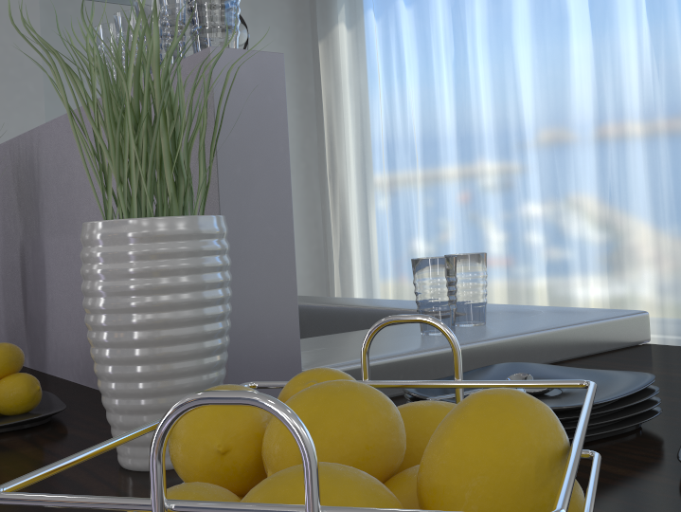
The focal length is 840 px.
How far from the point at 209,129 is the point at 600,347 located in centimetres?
76

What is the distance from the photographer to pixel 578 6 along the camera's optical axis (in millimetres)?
4077

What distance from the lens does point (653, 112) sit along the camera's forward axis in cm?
377

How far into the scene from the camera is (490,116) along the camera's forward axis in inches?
181

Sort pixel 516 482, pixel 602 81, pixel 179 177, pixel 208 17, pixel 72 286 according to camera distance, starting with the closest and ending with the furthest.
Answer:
pixel 516 482, pixel 179 177, pixel 208 17, pixel 72 286, pixel 602 81

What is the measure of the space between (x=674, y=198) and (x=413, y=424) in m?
3.68

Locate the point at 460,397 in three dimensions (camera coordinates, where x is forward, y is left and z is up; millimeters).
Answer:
(431, -62, -72)

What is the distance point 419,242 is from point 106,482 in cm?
448

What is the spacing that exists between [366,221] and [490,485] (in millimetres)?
5332

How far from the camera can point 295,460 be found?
13.0 inches

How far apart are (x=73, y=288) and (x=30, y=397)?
14.2 inches

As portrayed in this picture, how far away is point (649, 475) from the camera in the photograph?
2.33 feet

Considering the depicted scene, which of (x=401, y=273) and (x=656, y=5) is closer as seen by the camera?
(x=656, y=5)

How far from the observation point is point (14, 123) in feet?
13.6

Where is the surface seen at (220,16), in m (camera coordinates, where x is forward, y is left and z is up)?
(1.04, 0.15, 0.30)

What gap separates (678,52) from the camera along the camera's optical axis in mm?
3705

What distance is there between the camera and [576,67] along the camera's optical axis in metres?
4.15

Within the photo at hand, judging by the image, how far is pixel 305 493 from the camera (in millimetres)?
242

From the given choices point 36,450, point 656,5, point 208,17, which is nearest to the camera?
point 36,450

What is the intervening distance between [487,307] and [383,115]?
12.5 ft

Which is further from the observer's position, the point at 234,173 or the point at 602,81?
the point at 602,81

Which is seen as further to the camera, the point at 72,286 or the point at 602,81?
the point at 602,81

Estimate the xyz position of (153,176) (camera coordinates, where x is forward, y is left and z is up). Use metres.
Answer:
(0.84, 0.19, 0.08)
